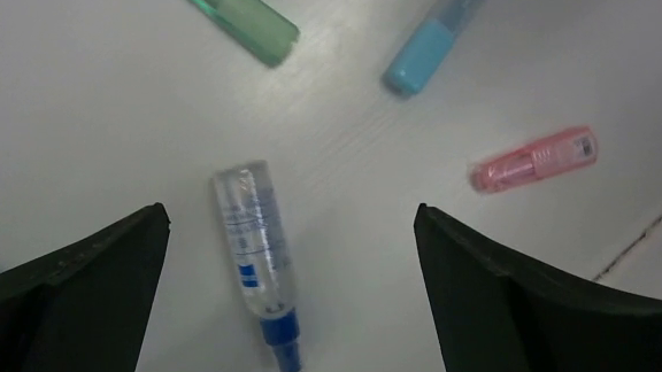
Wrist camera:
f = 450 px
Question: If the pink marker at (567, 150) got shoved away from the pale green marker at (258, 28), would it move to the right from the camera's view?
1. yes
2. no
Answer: 1

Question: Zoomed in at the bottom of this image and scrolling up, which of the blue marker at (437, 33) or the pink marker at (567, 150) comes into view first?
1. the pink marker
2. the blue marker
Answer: 1

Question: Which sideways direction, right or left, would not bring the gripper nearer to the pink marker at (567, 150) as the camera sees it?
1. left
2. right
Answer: 1

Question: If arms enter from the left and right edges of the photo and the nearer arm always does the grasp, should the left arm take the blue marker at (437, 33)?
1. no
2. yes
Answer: 1

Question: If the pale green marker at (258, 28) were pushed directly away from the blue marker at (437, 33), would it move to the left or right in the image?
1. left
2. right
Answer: 1

